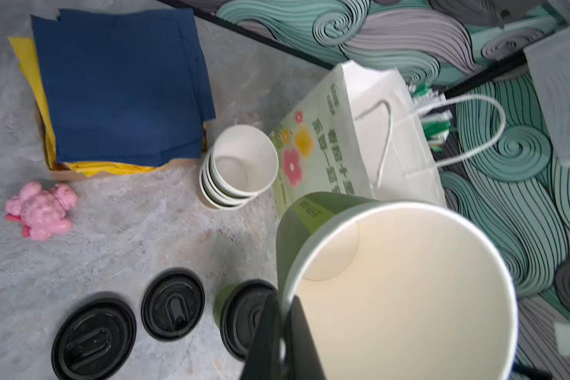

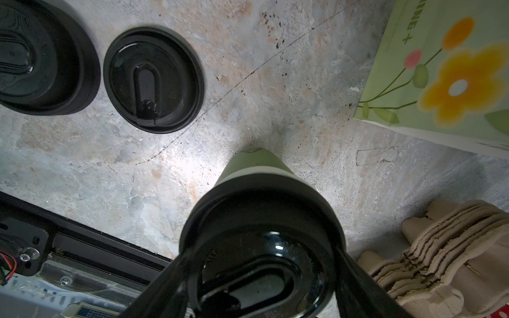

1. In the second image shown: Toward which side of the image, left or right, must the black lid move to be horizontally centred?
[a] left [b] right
[b]
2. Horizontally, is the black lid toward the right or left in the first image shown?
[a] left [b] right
[a]
